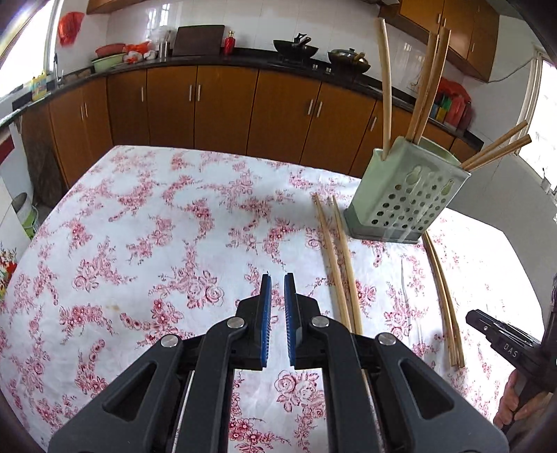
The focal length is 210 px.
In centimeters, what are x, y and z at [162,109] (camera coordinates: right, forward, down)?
(-76.4, 112.4, -77.6)

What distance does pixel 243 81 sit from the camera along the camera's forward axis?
3.412 ft

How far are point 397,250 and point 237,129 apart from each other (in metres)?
1.27

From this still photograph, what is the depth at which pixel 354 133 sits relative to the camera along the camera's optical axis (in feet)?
4.14

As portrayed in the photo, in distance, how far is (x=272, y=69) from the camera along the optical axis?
993 millimetres

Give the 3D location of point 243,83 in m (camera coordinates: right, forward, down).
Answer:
(-0.203, 1.050, -0.842)

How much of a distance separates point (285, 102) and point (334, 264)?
1211mm

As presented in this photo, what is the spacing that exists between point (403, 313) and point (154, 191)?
341 millimetres

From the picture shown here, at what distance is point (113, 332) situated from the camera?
12.4 cm

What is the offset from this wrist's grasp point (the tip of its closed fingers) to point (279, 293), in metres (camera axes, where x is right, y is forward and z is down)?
(0.002, 0.061, 0.026)

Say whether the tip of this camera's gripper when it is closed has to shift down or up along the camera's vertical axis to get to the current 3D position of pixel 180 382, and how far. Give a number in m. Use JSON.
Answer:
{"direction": "down", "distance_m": 0.020}

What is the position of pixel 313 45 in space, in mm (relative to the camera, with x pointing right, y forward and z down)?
(279, 1232, -1428)

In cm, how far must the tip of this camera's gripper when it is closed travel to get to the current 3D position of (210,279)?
8.4

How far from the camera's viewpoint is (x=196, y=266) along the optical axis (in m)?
0.19

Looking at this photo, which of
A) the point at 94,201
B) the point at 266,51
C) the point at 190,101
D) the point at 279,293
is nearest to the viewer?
the point at 279,293

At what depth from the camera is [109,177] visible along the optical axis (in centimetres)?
25.3

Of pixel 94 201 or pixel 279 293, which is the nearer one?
pixel 279 293

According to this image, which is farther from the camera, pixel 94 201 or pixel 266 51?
pixel 266 51

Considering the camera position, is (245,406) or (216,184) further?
(216,184)

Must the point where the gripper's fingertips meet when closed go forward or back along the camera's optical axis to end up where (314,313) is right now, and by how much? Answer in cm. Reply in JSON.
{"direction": "back", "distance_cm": 4.2}

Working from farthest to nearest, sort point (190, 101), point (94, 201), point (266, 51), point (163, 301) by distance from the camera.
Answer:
point (266, 51)
point (190, 101)
point (94, 201)
point (163, 301)

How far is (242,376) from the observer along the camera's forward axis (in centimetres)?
13.2

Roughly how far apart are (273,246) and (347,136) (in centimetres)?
130.9

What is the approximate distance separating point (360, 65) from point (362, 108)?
343 millimetres

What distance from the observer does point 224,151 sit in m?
1.38

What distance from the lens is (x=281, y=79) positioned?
40.80 inches

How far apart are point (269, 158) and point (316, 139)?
0.34m
